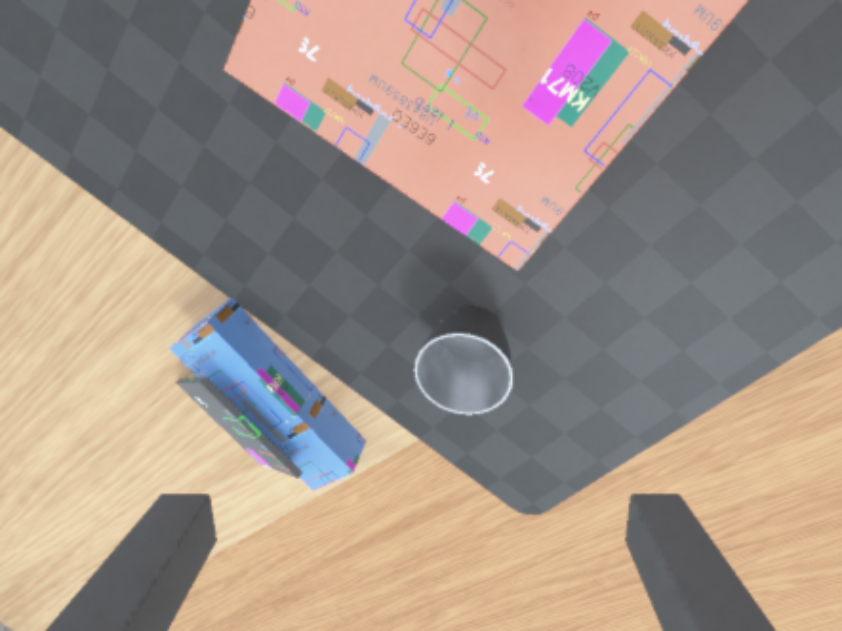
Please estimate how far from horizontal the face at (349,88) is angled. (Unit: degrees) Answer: 0
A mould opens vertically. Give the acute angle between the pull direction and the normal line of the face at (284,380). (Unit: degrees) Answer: 90
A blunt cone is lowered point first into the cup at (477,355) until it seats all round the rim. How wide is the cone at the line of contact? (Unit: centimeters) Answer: 4.7
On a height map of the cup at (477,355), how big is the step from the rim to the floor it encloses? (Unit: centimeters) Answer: 3.6
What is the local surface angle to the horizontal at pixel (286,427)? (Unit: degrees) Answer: 0
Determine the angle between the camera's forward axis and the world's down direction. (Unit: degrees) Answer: 33
